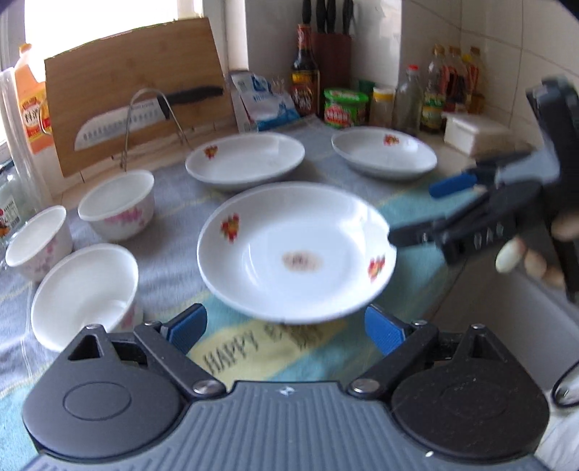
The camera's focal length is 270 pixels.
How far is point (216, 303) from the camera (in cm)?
22.0
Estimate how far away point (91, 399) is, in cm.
4.5
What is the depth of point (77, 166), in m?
0.350
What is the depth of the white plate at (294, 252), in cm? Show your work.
Actual size ≈ 16.9 cm
Opposite edges: (197, 250), (395, 255)
Size in the image = √((395 − 197)² + (255 − 250)²) = 198 px
Distance from the camera = focal length × actual size / size in the image = 270 × 16.9 / 198 = 23.0 cm
